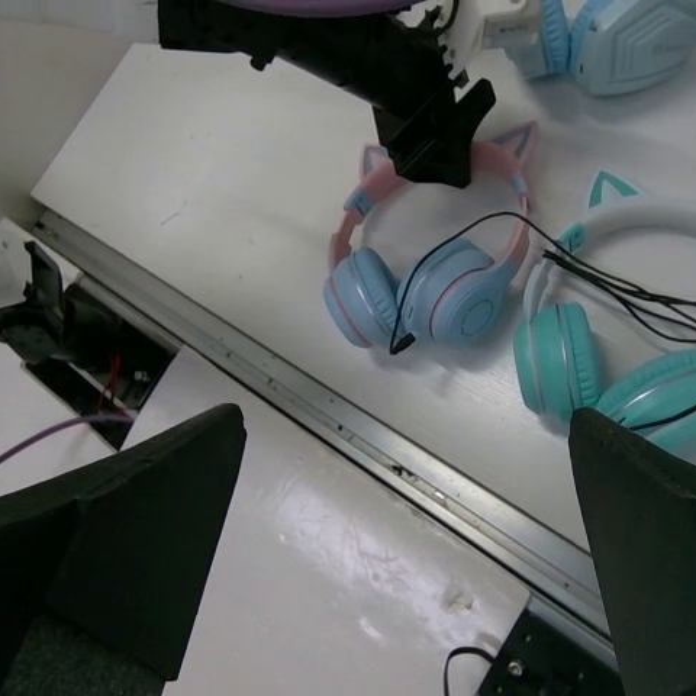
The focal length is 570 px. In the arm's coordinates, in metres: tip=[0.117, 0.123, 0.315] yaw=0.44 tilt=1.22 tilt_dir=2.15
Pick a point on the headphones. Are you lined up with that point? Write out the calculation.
Headphones: at (457, 293)
Going straight down, the gripper lands at: (565, 493)
Offset right in the image ≈ -0.057 m
Offset up in the image ≈ 0.139 m
Image right, in the arm's axes = (cos(yaw), sin(yaw)) = (cos(0.44), sin(0.44)) = (0.905, 0.426)
Image up, in the arm's axes = (-sin(yaw), cos(yaw)) = (-0.426, 0.905)
Move = offset right · image right + offset up · image up = -0.057 · (0.905, 0.426) + 0.139 · (-0.426, 0.905) = (-0.111, 0.102) m
Goal = tip + move = (0.117, 0.123) + (-0.111, 0.102) = (0.006, 0.225) m
Distance to move = √((-0.111)² + 0.102²) = 0.151 m
Lined up (within 0.02 m)? 0.151 ≥ 0.02, so no
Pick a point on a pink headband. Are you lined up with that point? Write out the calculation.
Pink headband: at (502, 155)
Going straight down, the gripper lands at: (565, 493)
Offset right in the image ≈ -0.027 m
Offset up in the image ≈ 0.277 m
Image right, in the arm's axes = (cos(yaw), sin(yaw)) = (cos(0.44), sin(0.44)) = (0.905, 0.426)
Image up, in the arm's axes = (-sin(yaw), cos(yaw)) = (-0.426, 0.905)
Move = offset right · image right + offset up · image up = -0.027 · (0.905, 0.426) + 0.277 · (-0.426, 0.905) = (-0.142, 0.239) m
Goal = tip + move = (0.117, 0.123) + (-0.142, 0.239) = (-0.025, 0.362) m
Distance to move = √((-0.142)² + 0.239²) = 0.278 m
Lined up (within 0.02 m)? 0.278 ≥ 0.02, so no
